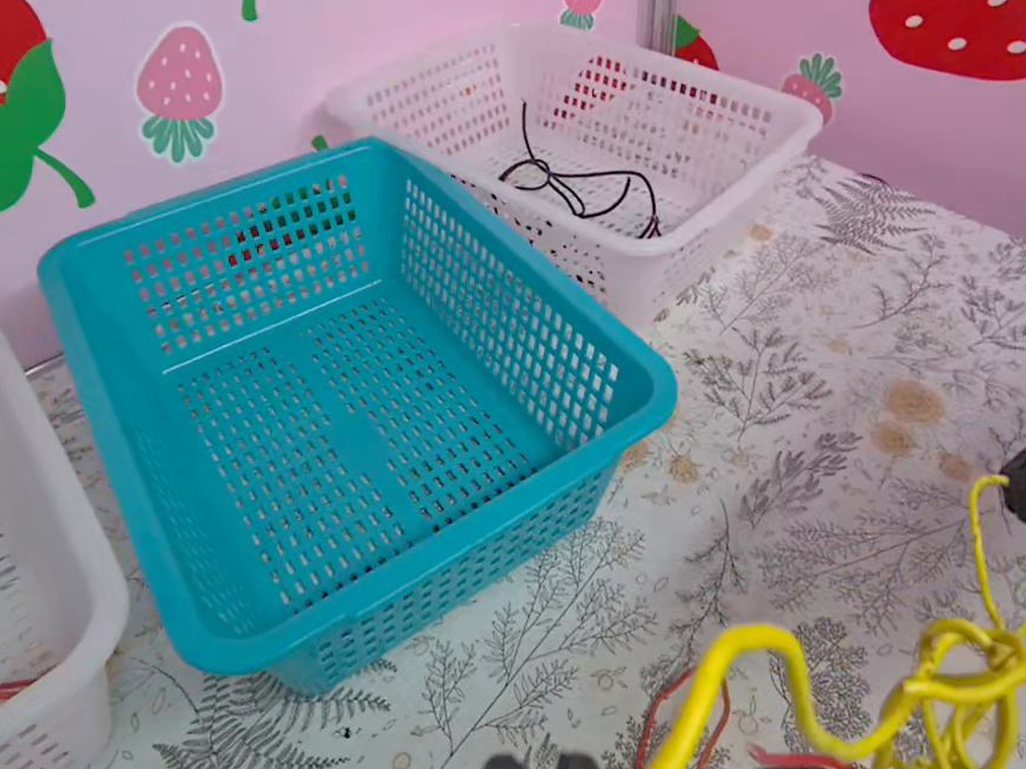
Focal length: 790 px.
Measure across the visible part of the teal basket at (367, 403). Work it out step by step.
Real size ≈ 26.3 cm
Edges: (118, 494), (605, 308)
Size in the image = sqrt((605 - 118)^2 + (494 - 308)^2) = 521 px
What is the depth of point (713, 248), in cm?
63.1
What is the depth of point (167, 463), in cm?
45.9
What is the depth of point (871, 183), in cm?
75.8
